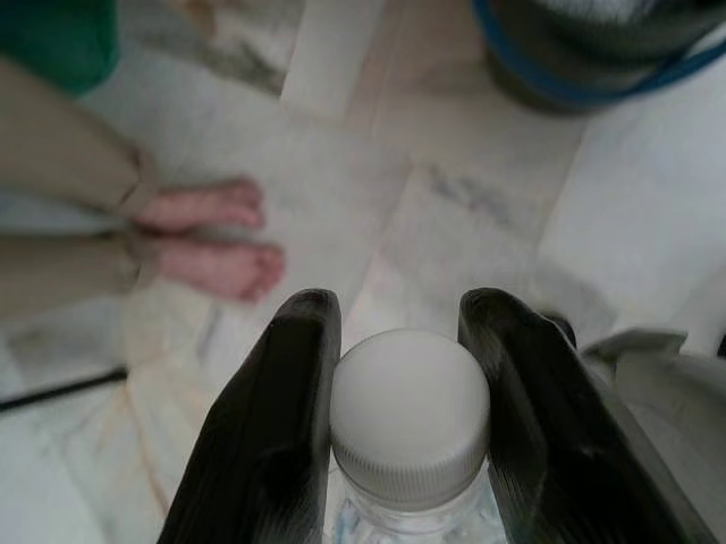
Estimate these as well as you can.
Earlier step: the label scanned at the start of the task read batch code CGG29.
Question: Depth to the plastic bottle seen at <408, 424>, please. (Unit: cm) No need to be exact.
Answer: 7

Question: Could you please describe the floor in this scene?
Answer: It is a pale, marble-like tiled floor with grey and brownish veining.

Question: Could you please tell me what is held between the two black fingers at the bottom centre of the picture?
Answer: A bottle with a white cap

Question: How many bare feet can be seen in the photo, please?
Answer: Two

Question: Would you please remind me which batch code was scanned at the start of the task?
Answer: The batch code scanned at the start was CGG29.

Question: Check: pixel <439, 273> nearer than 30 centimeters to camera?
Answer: no

